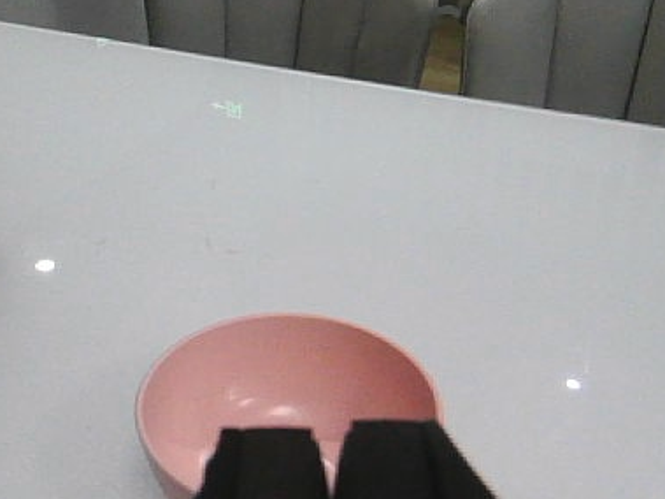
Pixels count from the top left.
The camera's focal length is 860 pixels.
[INFO] sensor-to-pixel (444, 241) distance (cm): 64
[INFO] distance from camera to pixel (444, 322) (cm): 55
[INFO] measured distance pixel (46, 357) to pixel (478, 0) (cm): 91
